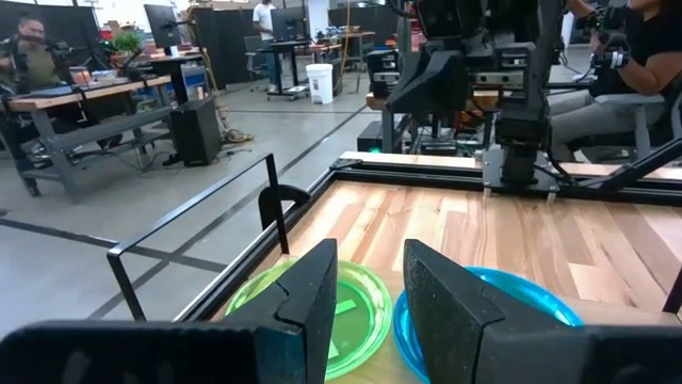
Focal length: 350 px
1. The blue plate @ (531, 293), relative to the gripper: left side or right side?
right
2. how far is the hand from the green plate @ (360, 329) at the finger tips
approximately 9 inches
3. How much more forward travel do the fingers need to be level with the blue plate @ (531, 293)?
approximately 7 inches
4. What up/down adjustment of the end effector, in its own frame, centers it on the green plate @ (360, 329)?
down by 7 inches
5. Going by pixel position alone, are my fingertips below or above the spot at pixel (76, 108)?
below
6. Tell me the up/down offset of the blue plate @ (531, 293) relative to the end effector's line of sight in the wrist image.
down by 6 inches
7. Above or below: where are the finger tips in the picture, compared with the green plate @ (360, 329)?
above
